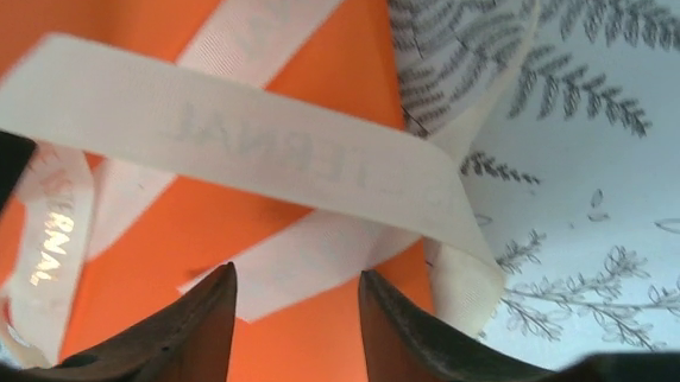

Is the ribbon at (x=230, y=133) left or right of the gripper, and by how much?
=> 1.6 centimetres to the left, more or less.
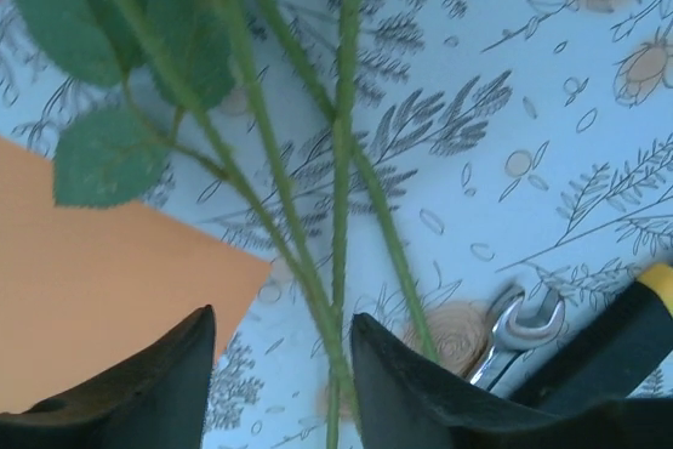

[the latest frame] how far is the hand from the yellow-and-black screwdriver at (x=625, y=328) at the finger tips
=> About 14.0 centimetres straight-line.
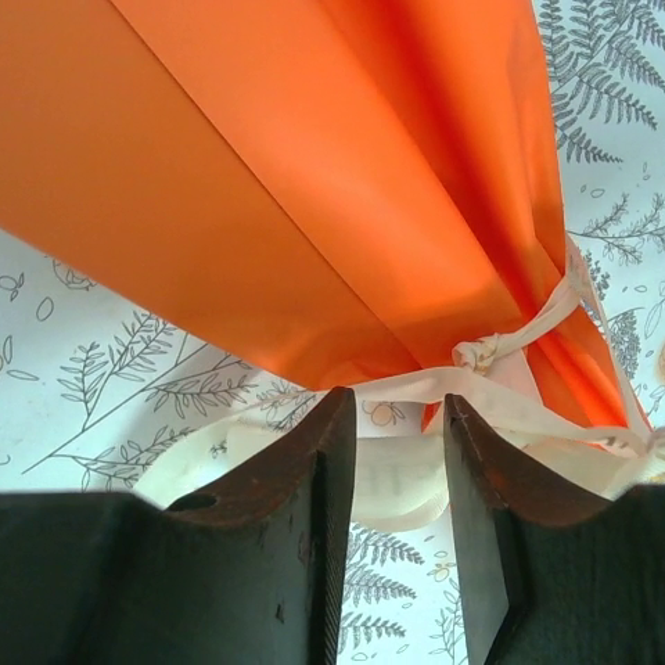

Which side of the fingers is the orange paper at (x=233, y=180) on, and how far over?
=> I'd say 4.3 centimetres to the left.
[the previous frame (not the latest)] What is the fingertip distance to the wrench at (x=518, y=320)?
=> My estimate: 10.5 centimetres.
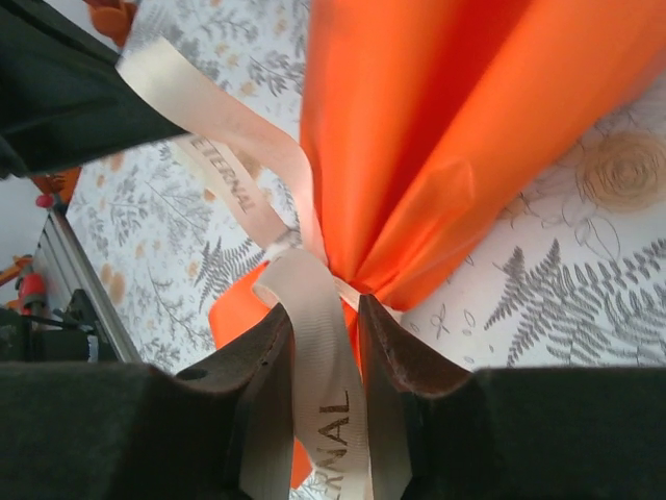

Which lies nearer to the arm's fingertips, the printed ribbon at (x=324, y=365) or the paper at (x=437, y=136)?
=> The printed ribbon is nearer.
